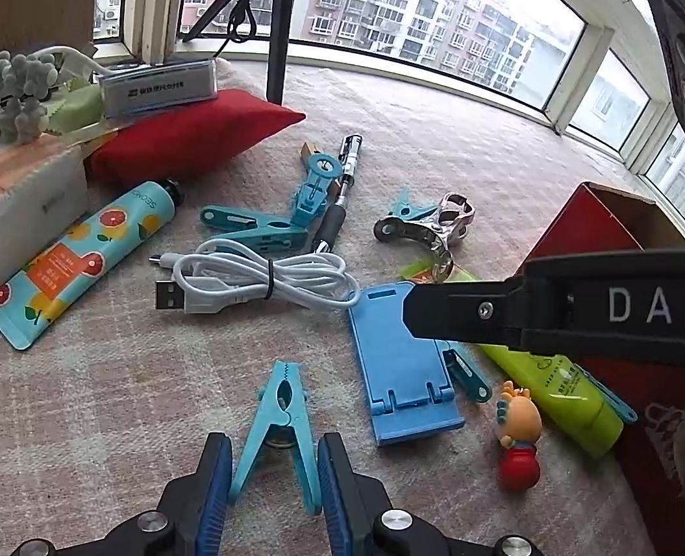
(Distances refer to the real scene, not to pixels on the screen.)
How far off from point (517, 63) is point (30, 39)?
836mm

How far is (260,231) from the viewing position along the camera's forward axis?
0.19m

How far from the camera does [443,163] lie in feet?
1.20

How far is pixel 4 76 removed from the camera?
119 millimetres

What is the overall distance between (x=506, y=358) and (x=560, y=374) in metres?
0.04

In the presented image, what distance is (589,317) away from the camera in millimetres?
54

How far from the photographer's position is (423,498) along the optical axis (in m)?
0.13

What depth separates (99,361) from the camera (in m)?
0.13

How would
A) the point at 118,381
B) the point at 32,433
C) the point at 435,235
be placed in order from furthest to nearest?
the point at 435,235, the point at 118,381, the point at 32,433

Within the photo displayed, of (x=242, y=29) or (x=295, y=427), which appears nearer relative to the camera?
(x=295, y=427)

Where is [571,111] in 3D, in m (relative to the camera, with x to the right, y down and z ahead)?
(0.572, -0.425, 0.806)

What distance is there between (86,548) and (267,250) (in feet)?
0.52

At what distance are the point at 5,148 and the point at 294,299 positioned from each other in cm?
15.9

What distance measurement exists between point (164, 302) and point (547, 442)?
195 mm

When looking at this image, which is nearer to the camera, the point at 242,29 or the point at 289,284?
the point at 289,284

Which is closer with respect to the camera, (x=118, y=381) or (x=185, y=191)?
(x=118, y=381)

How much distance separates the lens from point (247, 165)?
25.3 centimetres

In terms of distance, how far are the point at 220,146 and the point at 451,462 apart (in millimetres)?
192

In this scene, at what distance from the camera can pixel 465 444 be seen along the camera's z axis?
0.517ft

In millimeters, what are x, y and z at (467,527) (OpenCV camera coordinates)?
(54, 95, 131)

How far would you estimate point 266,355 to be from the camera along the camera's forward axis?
15.6 centimetres

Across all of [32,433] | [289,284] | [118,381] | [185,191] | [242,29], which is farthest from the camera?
[242,29]

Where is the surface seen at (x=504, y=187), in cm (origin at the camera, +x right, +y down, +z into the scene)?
(17.0, -9.8, 38.8)
